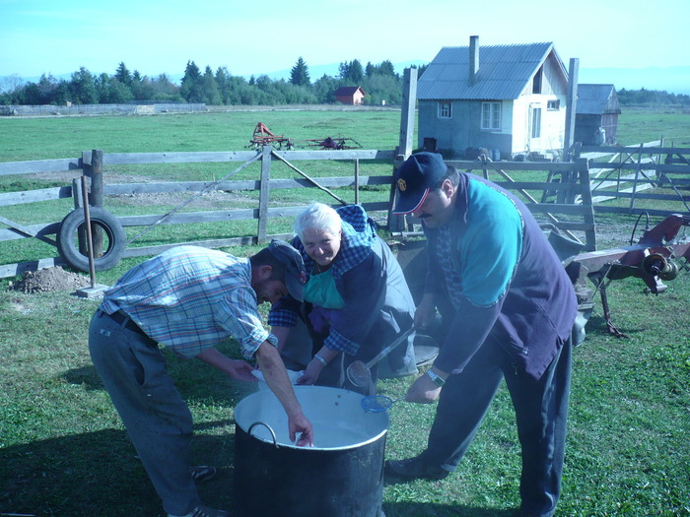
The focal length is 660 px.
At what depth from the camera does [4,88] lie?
73000mm

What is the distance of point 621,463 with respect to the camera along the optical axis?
392 centimetres

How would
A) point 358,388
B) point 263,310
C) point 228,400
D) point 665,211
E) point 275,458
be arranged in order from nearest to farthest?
1. point 275,458
2. point 358,388
3. point 228,400
4. point 263,310
5. point 665,211

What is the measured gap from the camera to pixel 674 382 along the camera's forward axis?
501cm

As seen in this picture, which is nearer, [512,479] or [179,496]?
[179,496]

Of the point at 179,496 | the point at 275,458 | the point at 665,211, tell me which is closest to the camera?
the point at 275,458

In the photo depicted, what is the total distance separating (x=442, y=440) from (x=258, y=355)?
145 cm

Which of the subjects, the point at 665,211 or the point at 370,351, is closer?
the point at 370,351

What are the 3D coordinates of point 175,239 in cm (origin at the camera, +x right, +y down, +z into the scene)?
(-259, -29, 1016)

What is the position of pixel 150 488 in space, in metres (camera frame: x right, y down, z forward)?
(-1.07, 1.27, 3.64)

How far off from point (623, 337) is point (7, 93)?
7763cm

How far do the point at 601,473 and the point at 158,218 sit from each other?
22.5 ft

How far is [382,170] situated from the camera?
20984 mm

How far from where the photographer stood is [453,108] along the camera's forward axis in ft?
92.8

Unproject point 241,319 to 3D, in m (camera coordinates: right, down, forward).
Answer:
(-0.42, 0.25, 2.71)

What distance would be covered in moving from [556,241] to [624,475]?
8.93 ft

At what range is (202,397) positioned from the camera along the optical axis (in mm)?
4711

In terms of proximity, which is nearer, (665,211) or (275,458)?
(275,458)

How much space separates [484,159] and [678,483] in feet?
23.3

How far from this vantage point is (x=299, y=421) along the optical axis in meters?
2.71

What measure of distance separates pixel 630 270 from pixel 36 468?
4941 millimetres

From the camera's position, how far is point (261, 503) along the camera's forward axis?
2.74 metres

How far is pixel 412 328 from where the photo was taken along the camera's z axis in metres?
3.71
